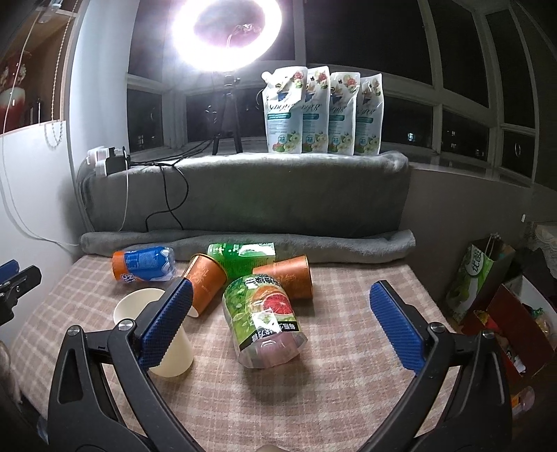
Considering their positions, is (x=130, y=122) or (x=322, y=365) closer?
(x=322, y=365)

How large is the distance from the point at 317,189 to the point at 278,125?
0.190 m

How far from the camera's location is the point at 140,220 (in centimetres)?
44.0

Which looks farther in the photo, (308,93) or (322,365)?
(308,93)

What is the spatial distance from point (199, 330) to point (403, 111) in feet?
4.560

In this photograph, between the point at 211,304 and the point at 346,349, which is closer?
the point at 346,349

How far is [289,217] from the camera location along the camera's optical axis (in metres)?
0.426

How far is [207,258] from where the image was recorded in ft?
1.044

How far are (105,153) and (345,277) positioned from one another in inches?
24.67

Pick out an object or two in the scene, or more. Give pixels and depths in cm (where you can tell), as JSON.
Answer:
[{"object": "bag", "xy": [480, 278]}, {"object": "green grapefruit-label bottle", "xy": [264, 319], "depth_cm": 19.6}, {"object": "grey blanket roll", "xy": [325, 246], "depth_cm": 38.7}]

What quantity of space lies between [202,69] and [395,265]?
2.017 feet

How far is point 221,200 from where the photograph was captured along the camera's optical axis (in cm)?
41.6

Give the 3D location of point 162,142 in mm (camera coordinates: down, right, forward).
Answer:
(-437, -655, 1019)

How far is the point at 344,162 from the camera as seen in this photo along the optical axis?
1.261 feet

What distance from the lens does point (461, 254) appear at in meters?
0.463

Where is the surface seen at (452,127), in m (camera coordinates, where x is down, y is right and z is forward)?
(-0.615, 1.148, 0.976)

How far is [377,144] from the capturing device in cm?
47.1

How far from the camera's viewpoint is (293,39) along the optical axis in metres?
0.851
